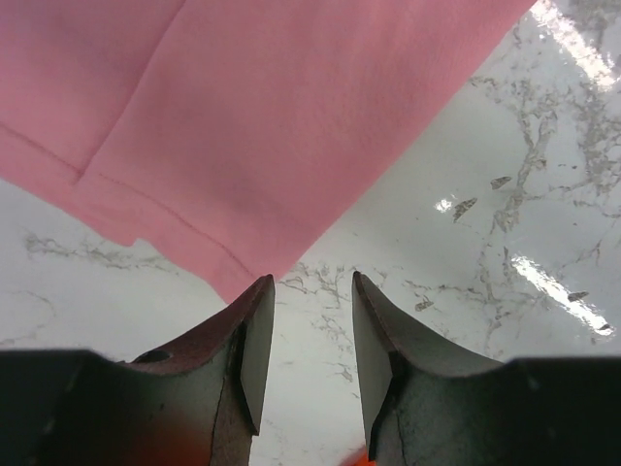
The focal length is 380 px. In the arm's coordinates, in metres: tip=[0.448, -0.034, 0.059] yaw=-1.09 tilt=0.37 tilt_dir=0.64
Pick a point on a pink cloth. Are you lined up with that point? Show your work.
Pink cloth: pixel (212, 130)
Spot straight below the gripper: (318, 225)
Error right in the image ≈ -0.047 m
Error up in the image ≈ 0.048 m
Image right, in the arm's axes = (cos(yaw), sin(yaw)) = (cos(-1.09), sin(-1.09)) = (0.462, -0.887)
Image up, in the arm's axes = (-sin(yaw), cos(yaw)) = (0.887, 0.462)
Move = error right · image right + error up · image up = -0.047 · (0.462, -0.887) + 0.048 · (0.887, 0.462) = (0.021, 0.064) m
Target = tip + move = (0.448, -0.034) + (0.021, 0.064) = (0.469, 0.030) m
Length of the move = √(0.021² + 0.064²) = 0.067 m
Lined up (within 0.02 m)? 0.067 ≥ 0.02, so no
